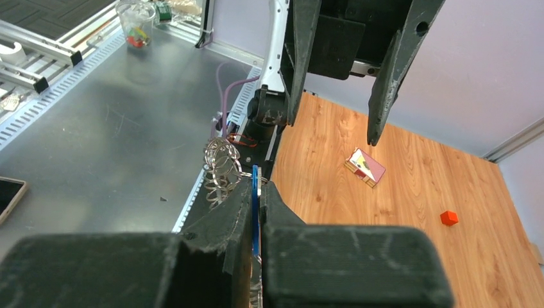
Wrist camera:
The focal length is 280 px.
<question>From the camera, how far is the point at (126, 244)?</question>
<answer>0.034 metres.</answer>
<question>For this image, determine the depth of the point at (44, 73).</question>
<answer>0.602 metres.</answer>
<question>Estimate depth: the point at (233, 93).</question>
<answer>0.731 metres.</answer>
<question>Between the point at (503, 267) and the point at (323, 138), how far is it?</question>
<answer>0.519 metres.</answer>
<question>What depth would a depth sensor at the camera report for the point at (503, 267)?</question>
<answer>0.639 metres.</answer>
<question>What depth would a depth sensor at the camera report for the point at (323, 138)?</question>
<answer>0.728 metres.</answer>
<question>Give me the depth of the point at (267, 162).</question>
<answer>0.623 metres.</answer>
